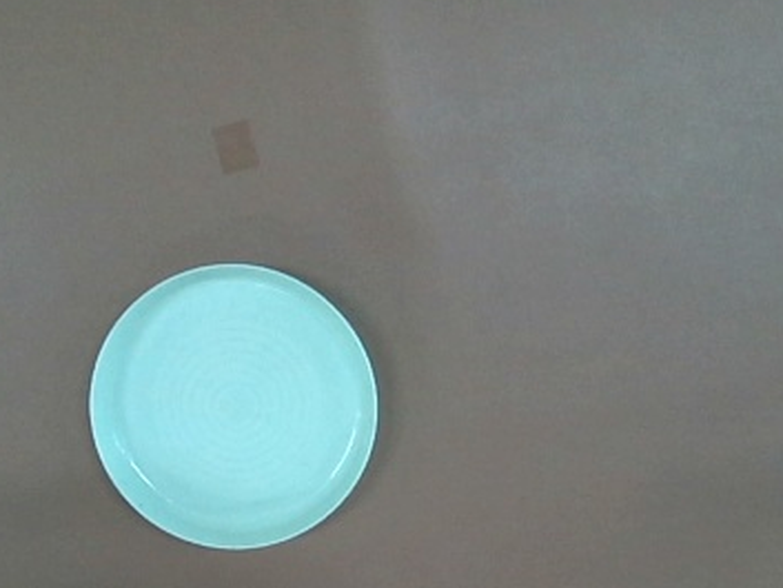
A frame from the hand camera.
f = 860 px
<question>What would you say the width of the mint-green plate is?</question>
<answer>0.188 m</answer>
